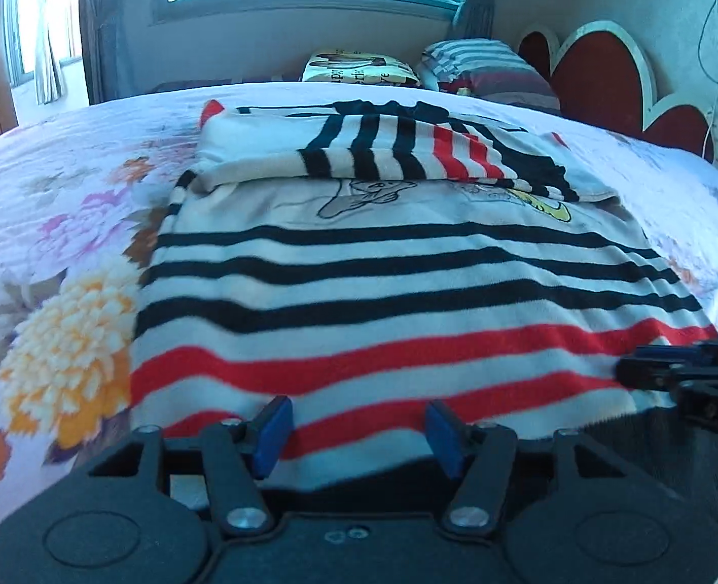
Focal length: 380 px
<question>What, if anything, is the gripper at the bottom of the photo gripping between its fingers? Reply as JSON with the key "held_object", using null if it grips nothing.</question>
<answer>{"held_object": null}</answer>
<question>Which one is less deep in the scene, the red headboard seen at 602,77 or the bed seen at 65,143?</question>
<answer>The nearer one is the bed.</answer>
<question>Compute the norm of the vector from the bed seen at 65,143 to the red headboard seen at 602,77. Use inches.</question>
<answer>About 72.1 in, straight-line.</answer>
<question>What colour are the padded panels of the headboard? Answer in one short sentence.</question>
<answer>The headboard panels are dark red.</answer>
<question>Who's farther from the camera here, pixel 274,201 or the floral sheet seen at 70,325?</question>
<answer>It would be pixel 274,201.</answer>
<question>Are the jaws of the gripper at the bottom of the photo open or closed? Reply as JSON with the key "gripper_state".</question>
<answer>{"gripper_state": "open"}</answer>
